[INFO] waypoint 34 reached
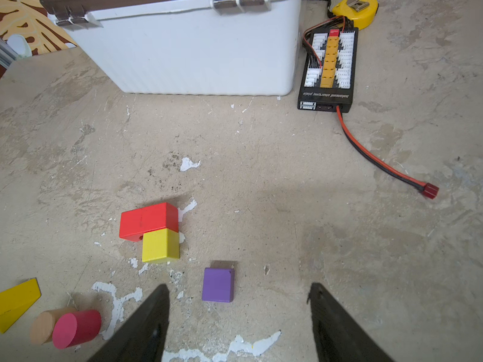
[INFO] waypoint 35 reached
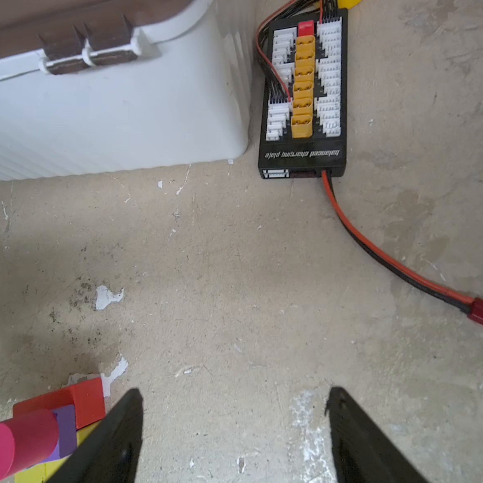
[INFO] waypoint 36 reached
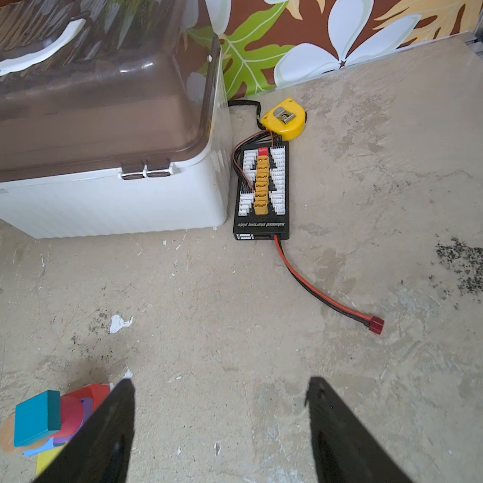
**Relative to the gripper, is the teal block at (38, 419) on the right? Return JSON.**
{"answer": false}

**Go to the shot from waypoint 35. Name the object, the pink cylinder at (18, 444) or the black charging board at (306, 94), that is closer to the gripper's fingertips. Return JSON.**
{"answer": "pink cylinder"}

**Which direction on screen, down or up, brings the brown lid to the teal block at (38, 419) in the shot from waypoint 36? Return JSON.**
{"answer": "down"}

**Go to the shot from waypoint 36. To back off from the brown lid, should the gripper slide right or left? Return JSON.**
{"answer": "right"}

